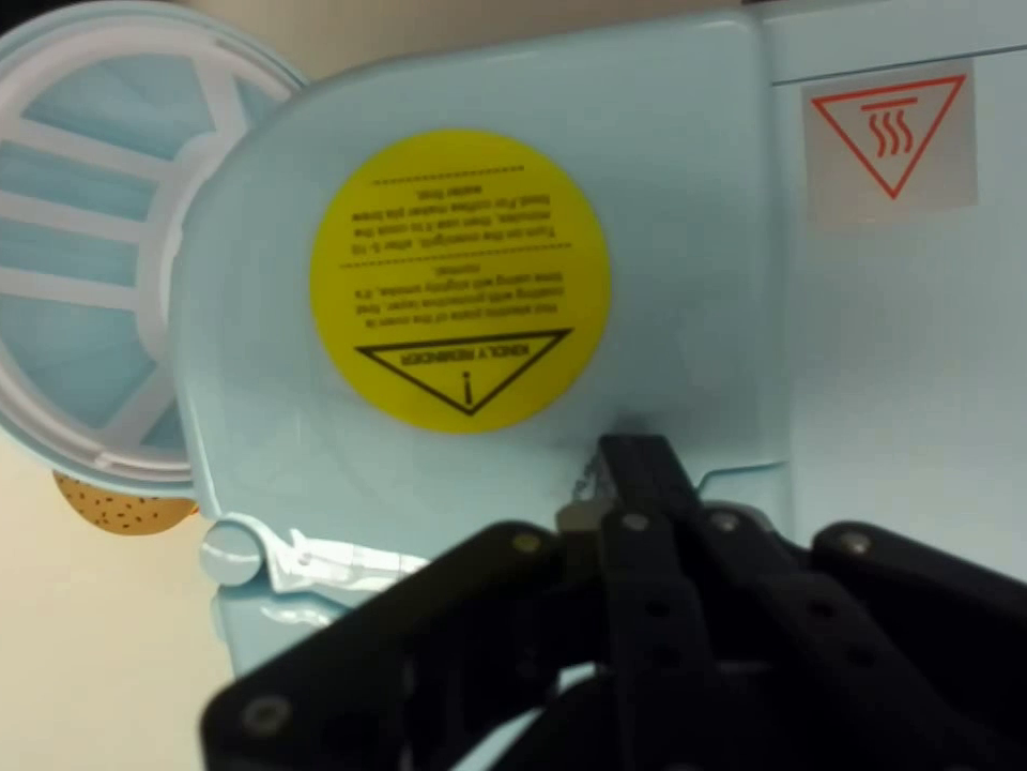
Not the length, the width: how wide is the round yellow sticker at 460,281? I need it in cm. Maybe 6.4 cm.
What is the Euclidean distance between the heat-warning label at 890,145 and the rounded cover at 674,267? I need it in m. That's roughly 0.052 m.
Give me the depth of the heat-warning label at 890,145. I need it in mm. Approximately 166 mm.
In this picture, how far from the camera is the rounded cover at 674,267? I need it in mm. About 166 mm.
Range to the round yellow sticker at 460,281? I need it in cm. It's about 16.7 cm away.
